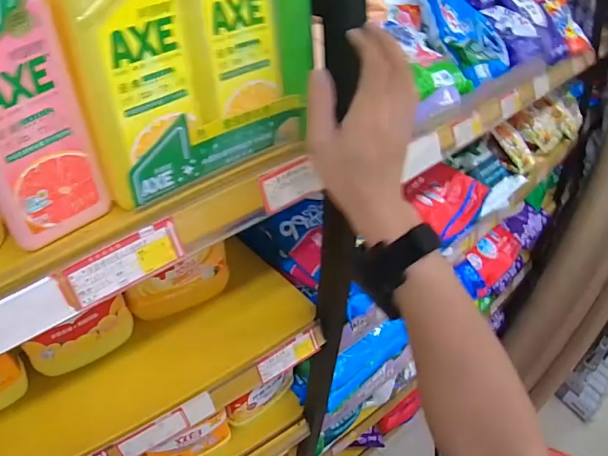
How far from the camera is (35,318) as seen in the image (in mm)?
280

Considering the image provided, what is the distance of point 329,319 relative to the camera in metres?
0.61

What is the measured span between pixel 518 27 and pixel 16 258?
3.039 feet

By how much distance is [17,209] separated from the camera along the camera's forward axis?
0.875 feet

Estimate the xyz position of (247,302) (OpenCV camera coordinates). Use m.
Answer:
(-0.077, 0.102, 0.612)

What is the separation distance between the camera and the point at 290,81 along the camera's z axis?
379 mm

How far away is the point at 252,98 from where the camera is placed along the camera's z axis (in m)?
0.35

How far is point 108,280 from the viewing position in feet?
1.02

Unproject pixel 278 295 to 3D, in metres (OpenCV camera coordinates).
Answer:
(-0.034, 0.092, 0.620)

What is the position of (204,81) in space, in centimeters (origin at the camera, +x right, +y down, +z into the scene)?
(-6.8, -10.9, 31.7)

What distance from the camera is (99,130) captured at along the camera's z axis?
0.29 m

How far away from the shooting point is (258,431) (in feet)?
2.41

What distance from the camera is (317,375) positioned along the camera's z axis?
696 millimetres

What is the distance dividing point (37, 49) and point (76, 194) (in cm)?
11.3
